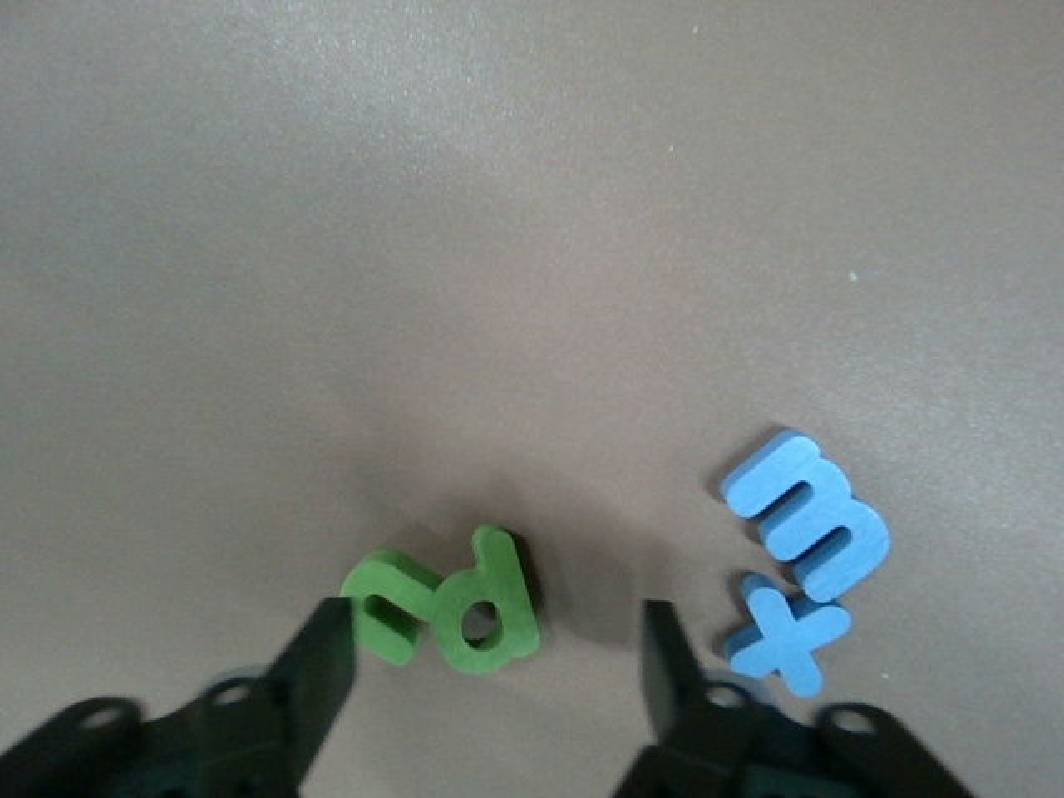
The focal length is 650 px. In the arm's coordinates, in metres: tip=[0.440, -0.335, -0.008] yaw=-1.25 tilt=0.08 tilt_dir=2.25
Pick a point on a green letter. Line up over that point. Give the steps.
Green letter: pixel (492, 581)
Where the gripper would land: (496, 649)
Offset right in the picture ≈ 0.001 m
Offset up in the picture ≈ 0.023 m
Picture right, in the arm's axes = (cos(yaw), sin(yaw)) = (cos(-1.25), sin(-1.25)) = (0.315, -0.949)
Picture up, in the arm's axes = (-sin(yaw), cos(yaw)) = (0.949, 0.315)
Move = offset right × picture right + offset up × picture up = 0.001 × (0.315, -0.949) + 0.023 × (0.949, 0.315) = (0.022, 0.006) m
New position = tip + move = (0.440, -0.335) + (0.022, 0.006) = (0.462, -0.329) m
Length of the move = √(0.022² + 0.006²) = 0.023 m
Lined up before the move (within 0.02 m)? 0.023 ≥ 0.02, so no
